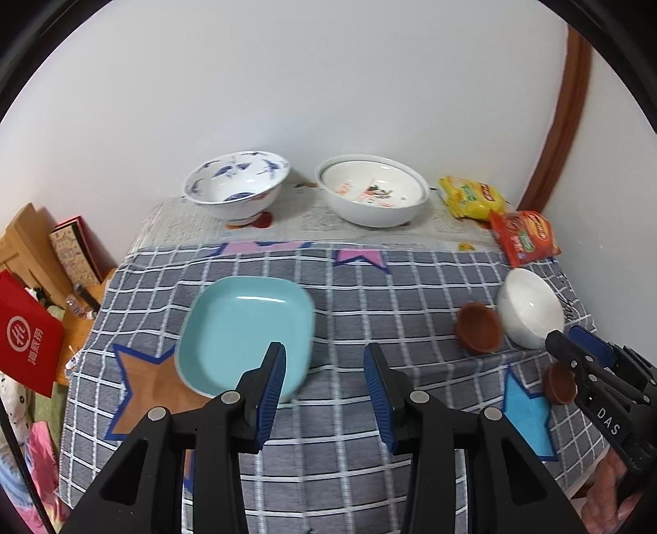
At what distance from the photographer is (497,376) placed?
251 millimetres

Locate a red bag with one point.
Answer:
(29, 341)

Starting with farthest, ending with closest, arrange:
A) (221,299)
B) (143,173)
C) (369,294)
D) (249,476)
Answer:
(143,173), (369,294), (221,299), (249,476)

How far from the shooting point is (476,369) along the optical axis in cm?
24.9

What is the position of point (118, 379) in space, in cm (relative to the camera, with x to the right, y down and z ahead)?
(-24.5, 11.1, 21.1)

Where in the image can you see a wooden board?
(25, 242)

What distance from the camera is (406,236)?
39.6 cm

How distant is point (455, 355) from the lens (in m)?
0.272

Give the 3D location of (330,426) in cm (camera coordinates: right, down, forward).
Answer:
(0.6, 13.9, 22.3)

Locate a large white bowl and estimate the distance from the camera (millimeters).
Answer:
(372,195), 454 millimeters

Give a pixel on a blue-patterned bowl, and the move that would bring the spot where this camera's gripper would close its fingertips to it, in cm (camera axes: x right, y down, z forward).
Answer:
[236, 187], offset (-16.8, -22.3, 30.9)

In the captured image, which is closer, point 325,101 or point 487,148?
point 325,101

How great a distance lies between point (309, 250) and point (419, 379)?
0.718 ft

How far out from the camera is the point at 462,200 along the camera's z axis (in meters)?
0.421

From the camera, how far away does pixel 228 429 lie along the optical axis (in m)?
0.062

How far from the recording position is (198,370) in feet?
0.779

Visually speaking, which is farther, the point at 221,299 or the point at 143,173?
the point at 143,173

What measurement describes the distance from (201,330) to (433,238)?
38.0 cm

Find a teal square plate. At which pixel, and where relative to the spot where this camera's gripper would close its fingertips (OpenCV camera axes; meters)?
(242, 329), offset (-0.092, 0.015, 0.144)

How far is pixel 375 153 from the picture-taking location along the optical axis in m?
0.463

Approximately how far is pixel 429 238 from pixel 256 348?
32.5 centimetres

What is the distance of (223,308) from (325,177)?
284 millimetres
